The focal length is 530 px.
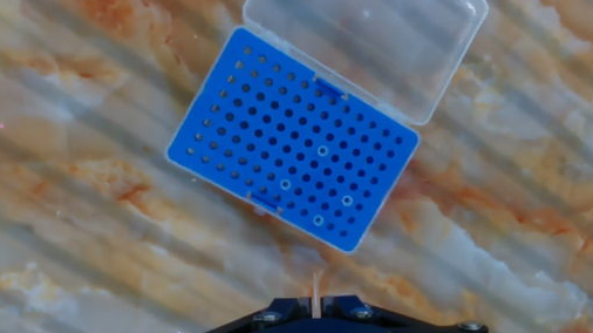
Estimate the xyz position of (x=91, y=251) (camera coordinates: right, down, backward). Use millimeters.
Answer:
(-124, 51, -328)

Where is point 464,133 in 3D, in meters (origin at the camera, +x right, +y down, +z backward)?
(0.111, -0.022, -0.345)

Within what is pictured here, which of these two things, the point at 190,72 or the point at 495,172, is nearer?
the point at 190,72

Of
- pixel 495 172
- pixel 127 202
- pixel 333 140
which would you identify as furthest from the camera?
pixel 495 172

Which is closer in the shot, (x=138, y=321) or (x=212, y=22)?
(x=212, y=22)

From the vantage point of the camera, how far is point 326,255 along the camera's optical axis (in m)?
0.347

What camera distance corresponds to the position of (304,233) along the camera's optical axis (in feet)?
1.124

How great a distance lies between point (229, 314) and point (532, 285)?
213 millimetres

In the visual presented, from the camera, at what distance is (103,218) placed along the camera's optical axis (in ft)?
1.069

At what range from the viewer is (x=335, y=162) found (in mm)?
302

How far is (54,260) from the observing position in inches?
12.85

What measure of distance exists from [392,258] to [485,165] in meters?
0.089

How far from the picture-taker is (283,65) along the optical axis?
0.953ft

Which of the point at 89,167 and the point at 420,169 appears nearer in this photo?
the point at 89,167

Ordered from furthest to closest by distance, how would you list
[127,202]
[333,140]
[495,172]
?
[495,172]
[127,202]
[333,140]

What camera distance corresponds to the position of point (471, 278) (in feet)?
1.191

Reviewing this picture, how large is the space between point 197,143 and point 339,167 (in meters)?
0.080

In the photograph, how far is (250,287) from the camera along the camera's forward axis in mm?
344

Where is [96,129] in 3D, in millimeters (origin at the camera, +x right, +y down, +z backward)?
(-117, -22, -317)

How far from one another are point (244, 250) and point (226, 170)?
68 mm

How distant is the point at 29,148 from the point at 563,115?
1.104ft

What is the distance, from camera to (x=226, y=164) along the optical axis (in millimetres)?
295

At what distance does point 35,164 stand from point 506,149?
29.4 centimetres
